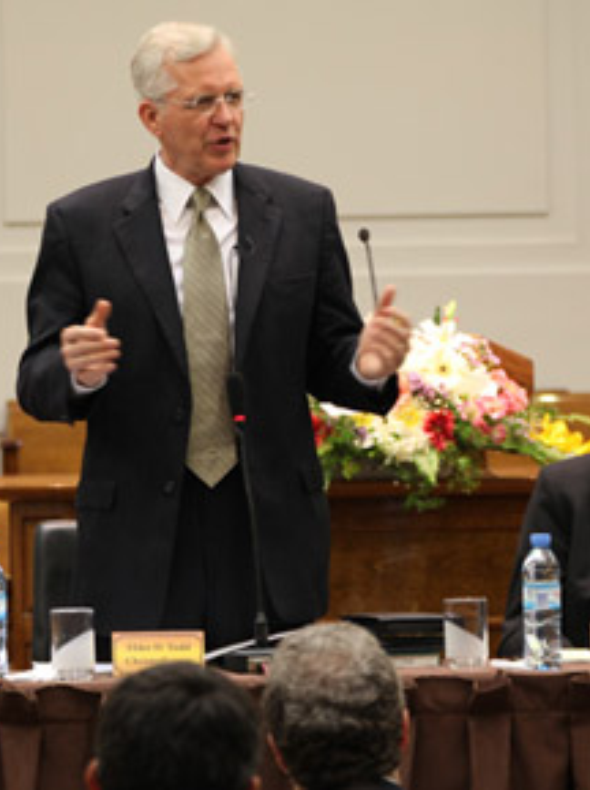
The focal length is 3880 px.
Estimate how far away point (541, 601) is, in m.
6.721
